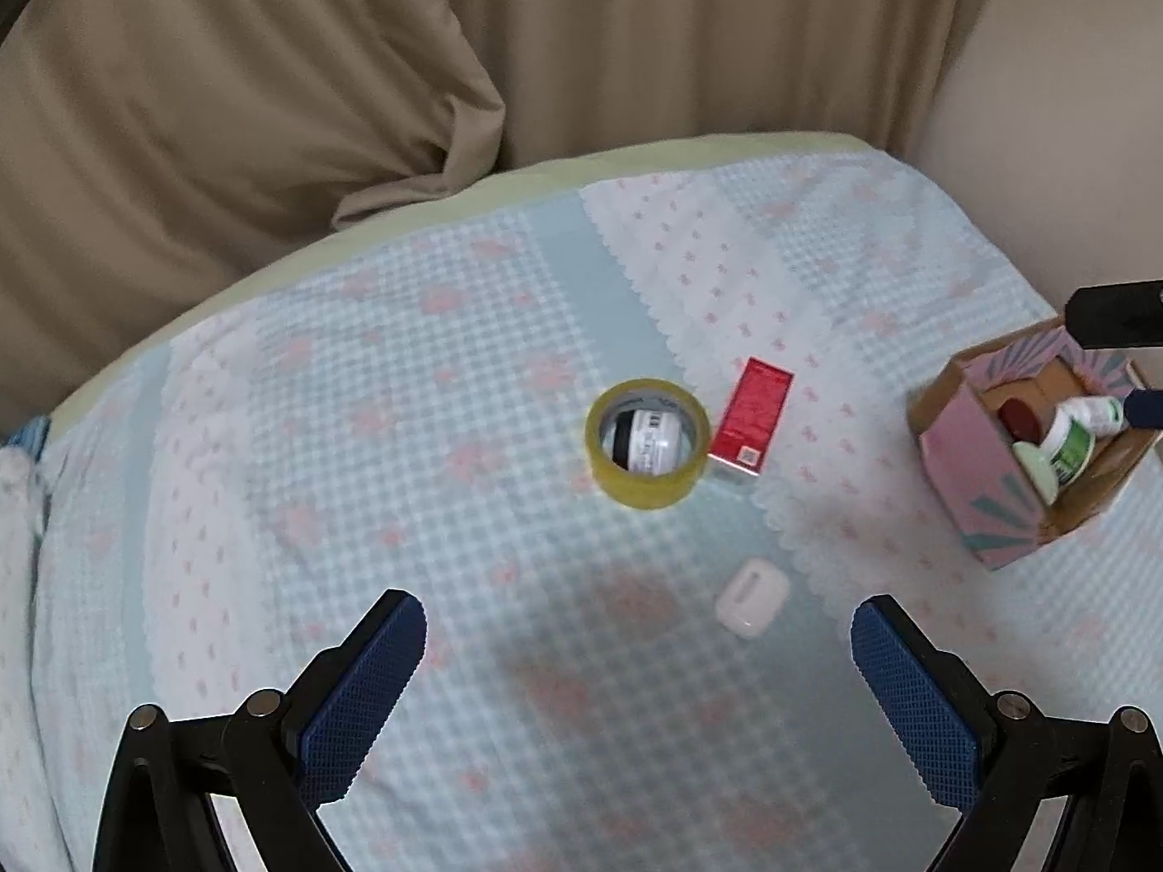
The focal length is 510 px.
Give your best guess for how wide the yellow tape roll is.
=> 9 cm
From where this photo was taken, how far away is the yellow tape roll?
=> 37 cm
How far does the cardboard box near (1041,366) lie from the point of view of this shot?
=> 45 cm
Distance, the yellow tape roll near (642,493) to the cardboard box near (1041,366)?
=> 48 cm
